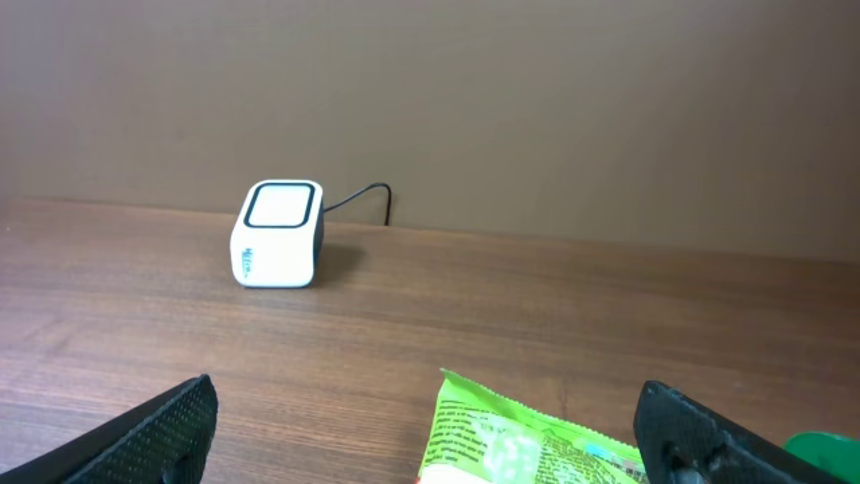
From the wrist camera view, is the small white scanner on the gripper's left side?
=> Yes.
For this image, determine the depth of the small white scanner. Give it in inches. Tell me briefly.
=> 18.3in.
